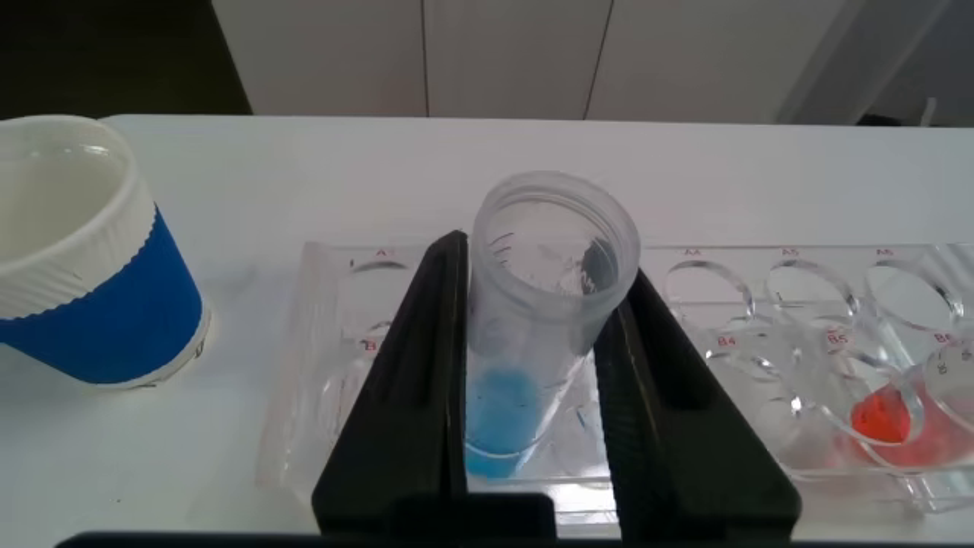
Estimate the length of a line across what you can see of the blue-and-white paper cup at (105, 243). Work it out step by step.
Real size ≈ 10.5 cm
Endpoints: (105, 125), (105, 385)
Apparent size = 385 - 125 = 260 px
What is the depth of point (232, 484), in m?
0.191
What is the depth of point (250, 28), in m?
0.874
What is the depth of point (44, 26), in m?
1.892
